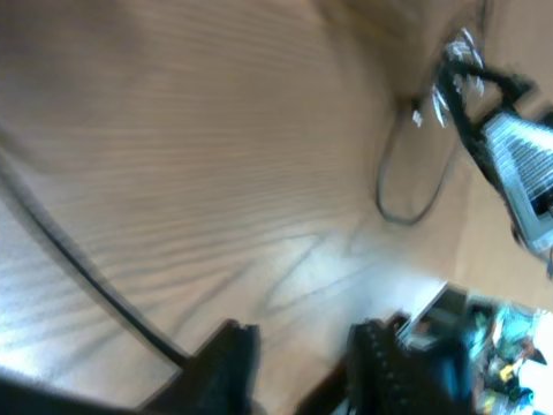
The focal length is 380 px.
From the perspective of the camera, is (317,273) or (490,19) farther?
(490,19)

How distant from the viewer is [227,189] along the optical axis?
0.25 meters

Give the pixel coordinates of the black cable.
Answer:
(77, 266)

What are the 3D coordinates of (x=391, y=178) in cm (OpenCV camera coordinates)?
(14.8, -3.8, 47.4)

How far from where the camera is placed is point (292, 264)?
33.5cm

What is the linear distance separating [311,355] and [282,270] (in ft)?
0.44

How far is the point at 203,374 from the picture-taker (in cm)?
6.7

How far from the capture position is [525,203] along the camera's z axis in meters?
0.20

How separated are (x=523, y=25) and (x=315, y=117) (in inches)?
26.95

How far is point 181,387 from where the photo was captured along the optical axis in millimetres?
63

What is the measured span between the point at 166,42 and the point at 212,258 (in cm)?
13.4

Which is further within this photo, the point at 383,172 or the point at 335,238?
the point at 383,172

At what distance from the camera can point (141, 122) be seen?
0.641 feet

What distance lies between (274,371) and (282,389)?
1.31 inches

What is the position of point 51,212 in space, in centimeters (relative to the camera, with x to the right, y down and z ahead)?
(-10.0, 0.2, 17.3)

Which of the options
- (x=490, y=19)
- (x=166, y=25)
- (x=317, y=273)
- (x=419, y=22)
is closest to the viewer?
(x=166, y=25)

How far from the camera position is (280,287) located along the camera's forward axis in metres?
0.33

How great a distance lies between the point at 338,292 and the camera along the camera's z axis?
0.42 metres
